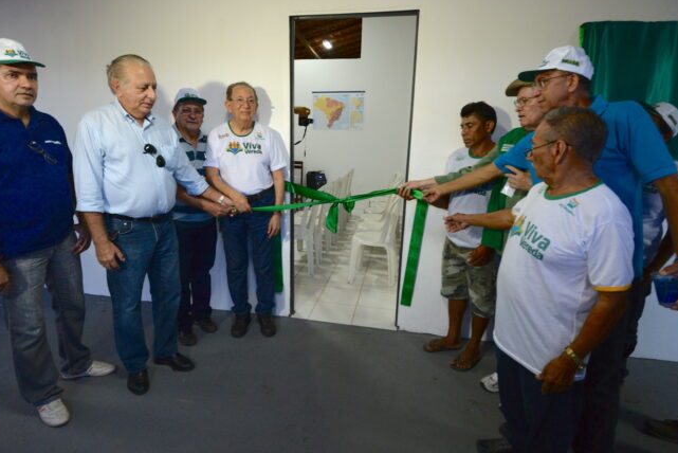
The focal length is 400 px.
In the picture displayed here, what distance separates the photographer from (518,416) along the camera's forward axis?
5.58 feet

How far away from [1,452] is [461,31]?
3.47 metres

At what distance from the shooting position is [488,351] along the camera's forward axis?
9.57 ft

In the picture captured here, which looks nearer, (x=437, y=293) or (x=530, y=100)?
(x=530, y=100)

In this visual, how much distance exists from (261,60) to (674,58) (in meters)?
2.60

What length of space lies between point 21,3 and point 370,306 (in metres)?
3.86

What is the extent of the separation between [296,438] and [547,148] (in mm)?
1727

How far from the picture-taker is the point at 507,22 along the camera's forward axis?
2.63 metres

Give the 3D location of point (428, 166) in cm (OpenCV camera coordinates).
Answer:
(64, -42, 290)

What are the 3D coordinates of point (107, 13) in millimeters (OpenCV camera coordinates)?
(-1814, -1667, 3097)

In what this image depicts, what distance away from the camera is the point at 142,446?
75.4 inches

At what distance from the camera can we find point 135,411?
2.15m

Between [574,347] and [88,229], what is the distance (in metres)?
2.28

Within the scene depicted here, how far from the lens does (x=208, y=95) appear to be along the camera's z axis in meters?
3.09

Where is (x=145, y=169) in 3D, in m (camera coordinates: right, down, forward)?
(-1.01, -0.29, 2.06)

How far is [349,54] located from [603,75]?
26.7ft

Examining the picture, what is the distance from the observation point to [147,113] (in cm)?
208

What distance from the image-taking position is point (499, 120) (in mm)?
2741

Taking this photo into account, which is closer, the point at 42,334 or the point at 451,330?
the point at 42,334

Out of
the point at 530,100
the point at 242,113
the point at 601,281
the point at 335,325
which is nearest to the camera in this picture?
the point at 601,281

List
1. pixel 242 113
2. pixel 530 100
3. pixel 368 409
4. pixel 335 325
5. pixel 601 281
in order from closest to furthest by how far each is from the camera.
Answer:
pixel 601 281, pixel 530 100, pixel 368 409, pixel 242 113, pixel 335 325

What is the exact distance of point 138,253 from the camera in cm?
213

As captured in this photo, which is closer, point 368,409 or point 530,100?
point 530,100
